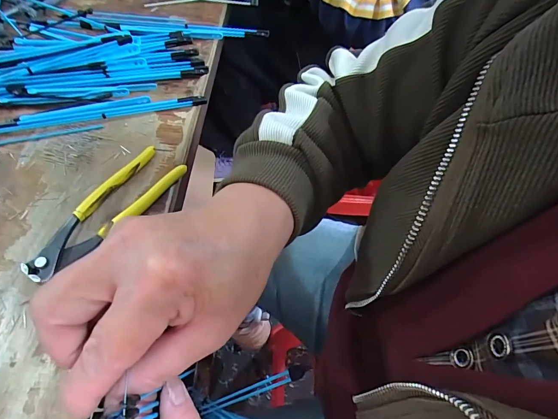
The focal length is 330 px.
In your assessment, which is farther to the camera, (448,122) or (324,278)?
(324,278)

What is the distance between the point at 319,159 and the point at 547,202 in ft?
0.37

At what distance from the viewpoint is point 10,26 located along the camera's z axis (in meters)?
0.43

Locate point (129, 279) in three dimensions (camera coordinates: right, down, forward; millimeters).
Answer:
(-57, 27, 121)

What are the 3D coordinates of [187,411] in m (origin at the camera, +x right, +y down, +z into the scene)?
(-0.051, 0.112, 0.179)

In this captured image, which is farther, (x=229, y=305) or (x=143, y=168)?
(x=143, y=168)

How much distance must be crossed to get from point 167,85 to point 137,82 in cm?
3.7

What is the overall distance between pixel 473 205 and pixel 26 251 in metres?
0.34

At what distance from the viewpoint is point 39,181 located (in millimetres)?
314

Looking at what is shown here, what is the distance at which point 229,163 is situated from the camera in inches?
41.30

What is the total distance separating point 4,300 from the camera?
25.1 centimetres

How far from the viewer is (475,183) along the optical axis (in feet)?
0.50

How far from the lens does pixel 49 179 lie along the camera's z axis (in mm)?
317

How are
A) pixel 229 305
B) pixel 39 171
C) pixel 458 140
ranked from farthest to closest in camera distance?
1. pixel 39 171
2. pixel 458 140
3. pixel 229 305

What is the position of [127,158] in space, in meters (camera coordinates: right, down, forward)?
(-0.167, -0.055, 0.348)

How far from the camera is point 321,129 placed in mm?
241

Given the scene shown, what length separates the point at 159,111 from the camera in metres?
0.38

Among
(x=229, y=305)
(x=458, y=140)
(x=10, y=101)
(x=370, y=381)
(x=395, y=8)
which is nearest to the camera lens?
(x=229, y=305)

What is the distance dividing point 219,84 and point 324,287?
502 millimetres

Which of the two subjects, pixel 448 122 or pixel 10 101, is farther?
pixel 10 101

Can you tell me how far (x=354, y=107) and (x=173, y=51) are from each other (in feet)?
0.90

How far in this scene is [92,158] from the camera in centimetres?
34.0

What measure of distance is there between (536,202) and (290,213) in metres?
0.11
